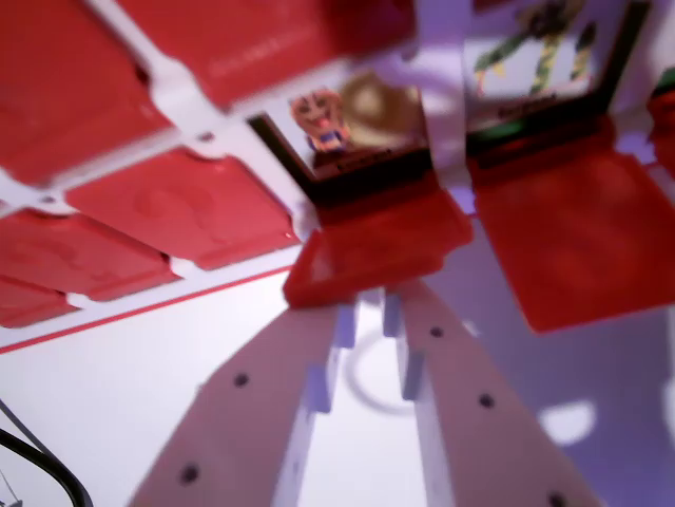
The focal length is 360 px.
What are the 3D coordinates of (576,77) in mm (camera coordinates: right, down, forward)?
(40, -28, 62)

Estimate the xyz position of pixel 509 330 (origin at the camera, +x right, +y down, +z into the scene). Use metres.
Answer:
(0.051, 0.027, 0.109)

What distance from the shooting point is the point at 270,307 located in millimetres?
113

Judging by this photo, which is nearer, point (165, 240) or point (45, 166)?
point (45, 166)

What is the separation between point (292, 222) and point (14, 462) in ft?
0.604

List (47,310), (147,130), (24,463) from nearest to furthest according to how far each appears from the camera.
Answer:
(147,130) < (47,310) < (24,463)

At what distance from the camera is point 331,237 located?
0.077 m

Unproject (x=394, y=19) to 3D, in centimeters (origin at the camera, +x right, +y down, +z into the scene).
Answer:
(0.7, -2.6, 4.3)

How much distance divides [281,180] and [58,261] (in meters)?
0.052

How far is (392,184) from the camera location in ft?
0.259

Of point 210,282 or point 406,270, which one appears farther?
point 210,282

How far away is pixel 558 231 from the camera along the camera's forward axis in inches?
2.52

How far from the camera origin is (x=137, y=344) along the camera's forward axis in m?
0.124

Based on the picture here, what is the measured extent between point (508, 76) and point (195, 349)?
0.116 metres

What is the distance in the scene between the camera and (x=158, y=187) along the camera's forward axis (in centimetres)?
6.3

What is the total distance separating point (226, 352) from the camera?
12.1cm

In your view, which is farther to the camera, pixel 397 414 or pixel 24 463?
pixel 24 463

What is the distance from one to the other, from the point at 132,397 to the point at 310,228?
0.343 feet

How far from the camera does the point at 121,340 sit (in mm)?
125

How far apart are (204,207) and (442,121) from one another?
46 millimetres

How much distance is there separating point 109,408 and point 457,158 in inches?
5.87

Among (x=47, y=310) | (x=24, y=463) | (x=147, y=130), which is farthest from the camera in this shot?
(x=24, y=463)

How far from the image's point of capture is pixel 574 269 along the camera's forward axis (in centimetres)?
6.0
